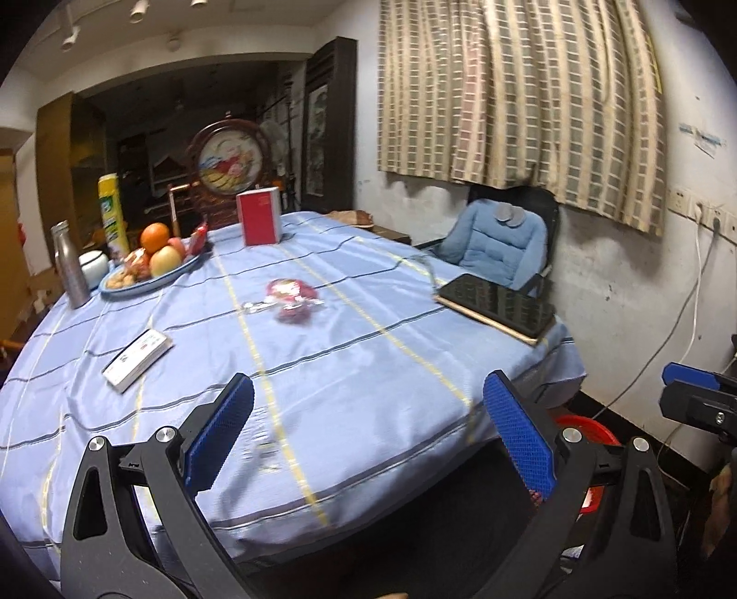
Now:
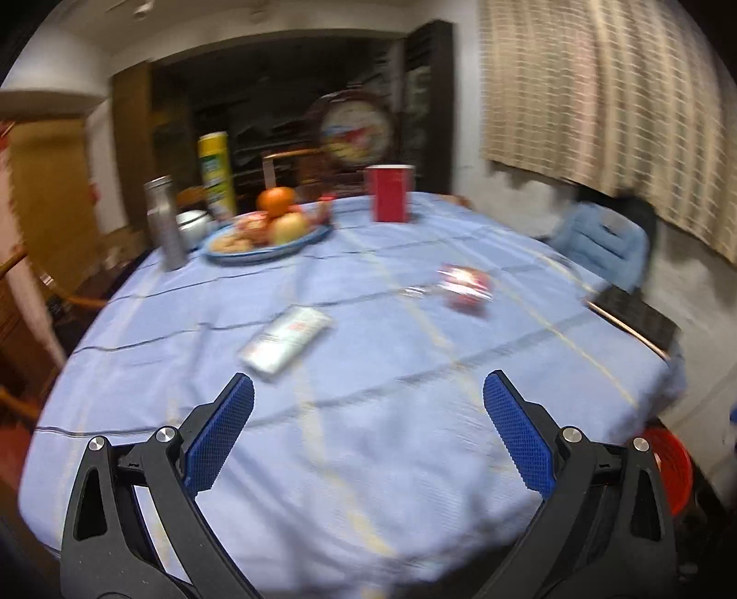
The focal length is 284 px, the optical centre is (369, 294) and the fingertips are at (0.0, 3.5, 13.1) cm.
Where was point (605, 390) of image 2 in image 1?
[427, 389]
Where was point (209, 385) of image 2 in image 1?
[85, 400]
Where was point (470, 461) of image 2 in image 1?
[241, 461]
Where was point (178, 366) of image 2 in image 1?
[68, 387]
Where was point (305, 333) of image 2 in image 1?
[147, 353]
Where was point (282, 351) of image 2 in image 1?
[129, 368]
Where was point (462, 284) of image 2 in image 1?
[285, 297]
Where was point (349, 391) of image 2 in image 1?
[171, 399]
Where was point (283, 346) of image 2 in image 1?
[129, 364]
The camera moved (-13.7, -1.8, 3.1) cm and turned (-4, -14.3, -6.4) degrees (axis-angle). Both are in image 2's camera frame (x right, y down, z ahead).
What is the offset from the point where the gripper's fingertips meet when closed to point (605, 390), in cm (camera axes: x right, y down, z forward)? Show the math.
Match in image 1: (427, 389)
Lens distortion: too large to triangulate
Depth: about 20.2 cm
Right of the camera: about 24.1 cm
Down from the camera: about 9.8 cm
Offset = (right, down, depth) - fingertips = (24.1, 9.8, 20.2) - (0.0, 3.5, 13.1) = (24.1, 6.3, 7.1) cm
Would the fingertips close on that exact spot? no
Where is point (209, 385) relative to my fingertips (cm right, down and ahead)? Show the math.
Match in image 1: (85, 400)
Lens distortion: too large to triangulate
Depth: about 25.1 cm
Right of the camera: about -16.6 cm
Down from the camera: about 9.4 cm
Offset = (right, down, depth) - fingertips = (-16.6, 9.4, 25.1) - (0.0, 3.5, 13.1) = (-16.6, 5.9, 12.0) cm
Would the fingertips close on that exact spot? no
